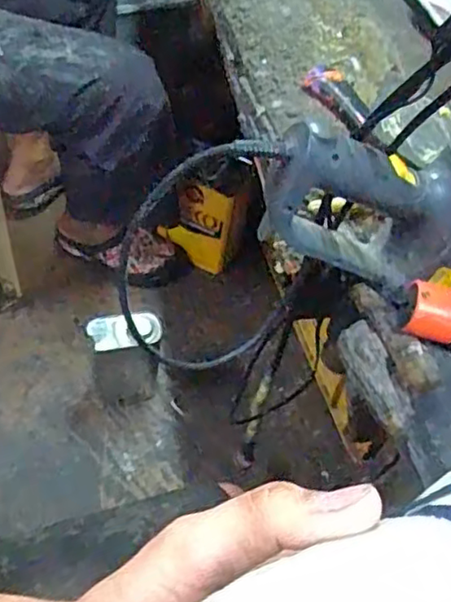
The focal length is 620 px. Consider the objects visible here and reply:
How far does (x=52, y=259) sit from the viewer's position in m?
1.263

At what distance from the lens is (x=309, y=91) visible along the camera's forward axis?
658mm

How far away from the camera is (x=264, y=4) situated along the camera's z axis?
29.78 inches

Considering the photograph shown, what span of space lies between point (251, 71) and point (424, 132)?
0.207 meters

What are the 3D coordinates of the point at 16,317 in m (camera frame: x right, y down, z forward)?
(-0.405, 0.031, 1.195)

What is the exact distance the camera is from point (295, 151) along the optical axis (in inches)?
16.15

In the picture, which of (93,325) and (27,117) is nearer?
(27,117)

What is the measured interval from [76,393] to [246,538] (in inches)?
36.84

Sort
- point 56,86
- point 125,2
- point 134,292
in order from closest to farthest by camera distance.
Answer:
1. point 56,86
2. point 134,292
3. point 125,2

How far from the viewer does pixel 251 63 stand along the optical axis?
0.705 m

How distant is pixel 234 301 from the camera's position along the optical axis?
123.0cm

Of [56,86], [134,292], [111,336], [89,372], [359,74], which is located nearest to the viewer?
[359,74]

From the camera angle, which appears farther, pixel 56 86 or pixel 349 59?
pixel 56 86

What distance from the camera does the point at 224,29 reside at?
2.477 ft

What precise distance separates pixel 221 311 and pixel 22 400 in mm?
404

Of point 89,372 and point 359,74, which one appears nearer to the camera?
point 359,74

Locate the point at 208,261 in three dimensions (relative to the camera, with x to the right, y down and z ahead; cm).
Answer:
(-3.4, -7.9, 123.6)

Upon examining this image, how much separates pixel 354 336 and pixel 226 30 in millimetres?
452

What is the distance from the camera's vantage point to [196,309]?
1238 mm

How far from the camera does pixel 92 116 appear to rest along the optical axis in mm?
833

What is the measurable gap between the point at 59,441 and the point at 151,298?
33.1cm

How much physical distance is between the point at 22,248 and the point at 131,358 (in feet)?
1.213

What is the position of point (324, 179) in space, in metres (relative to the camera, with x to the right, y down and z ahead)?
(0.067, -0.083, 0.421)
